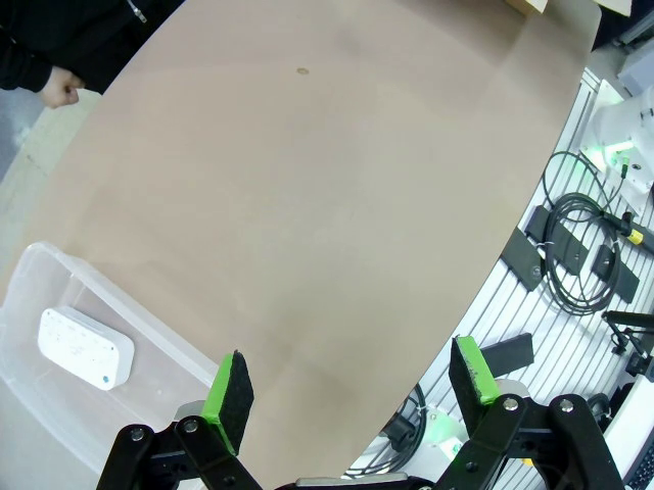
Prompt: Is the camera closer to point [123, 474] than to point [246, 273]?
[A] Yes
[B] No
Response: A

Prompt: Could you estimate how far point [165, 399] is from the camera?
[A] 190.7 cm
[B] 91.1 cm
[C] 43.5 cm
Response: C

Prompt: What's the camera's distance to point [131, 133]?
[A] 145.0 cm
[B] 260.7 cm
[C] 80.7 cm
[D] 44.9 cm
Response: D

